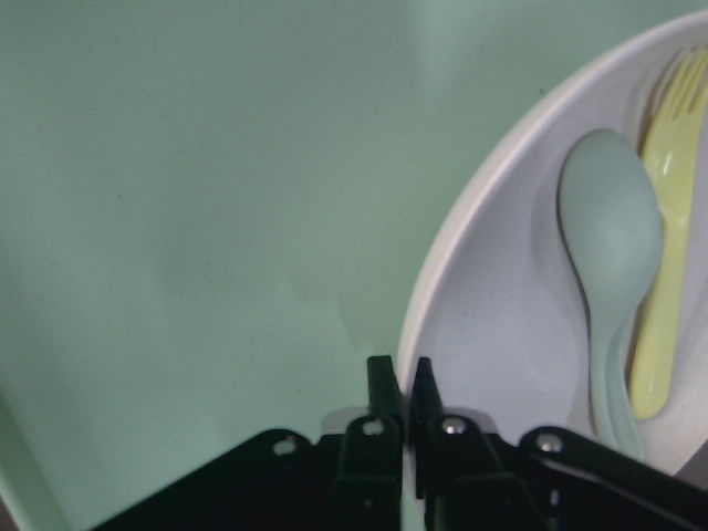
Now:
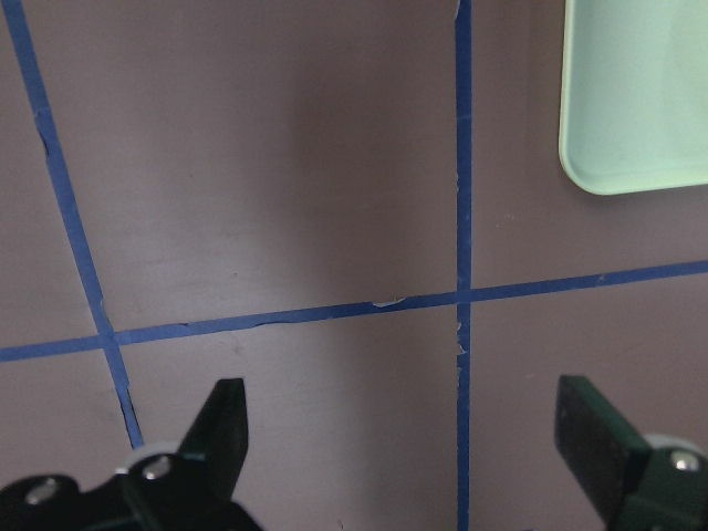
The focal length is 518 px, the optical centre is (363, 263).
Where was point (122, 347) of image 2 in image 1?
out of view
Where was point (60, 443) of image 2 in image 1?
out of view
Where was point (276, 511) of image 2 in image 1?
out of view
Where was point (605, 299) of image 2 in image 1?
out of view
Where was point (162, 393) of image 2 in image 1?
out of view
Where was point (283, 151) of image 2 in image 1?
out of view
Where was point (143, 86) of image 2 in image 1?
out of view
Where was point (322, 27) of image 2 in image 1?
out of view
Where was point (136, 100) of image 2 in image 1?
out of view
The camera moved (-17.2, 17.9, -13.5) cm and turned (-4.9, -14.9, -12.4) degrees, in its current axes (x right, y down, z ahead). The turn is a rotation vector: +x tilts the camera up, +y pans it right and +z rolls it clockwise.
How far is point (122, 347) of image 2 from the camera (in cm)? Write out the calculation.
In image 1: out of view, so can't triangulate
Depth by eye ≈ 34.2 cm
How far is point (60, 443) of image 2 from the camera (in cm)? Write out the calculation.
In image 1: out of view, so can't triangulate
Depth by eye ≈ 36.2 cm
